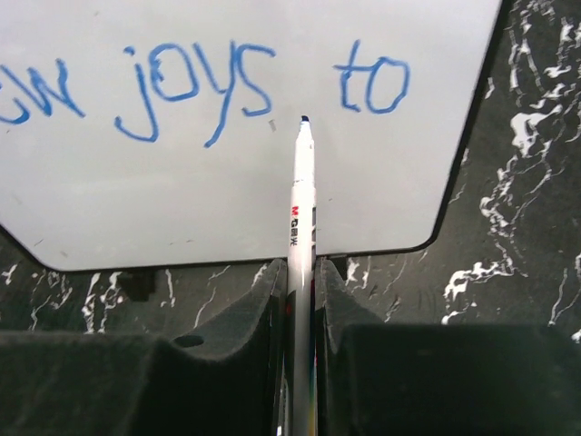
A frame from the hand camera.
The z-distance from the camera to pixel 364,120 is 20.1 centimetres.
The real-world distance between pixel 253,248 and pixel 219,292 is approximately 6.5 centimetres.
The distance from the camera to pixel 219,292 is 33.0 centimetres.
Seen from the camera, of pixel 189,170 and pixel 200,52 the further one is pixel 189,170.
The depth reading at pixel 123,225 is 26.9 centimetres.
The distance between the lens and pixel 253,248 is 28.9 centimetres.
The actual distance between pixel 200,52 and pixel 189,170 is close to 7.3 centimetres.
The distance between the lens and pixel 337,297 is 10.2 centimetres.
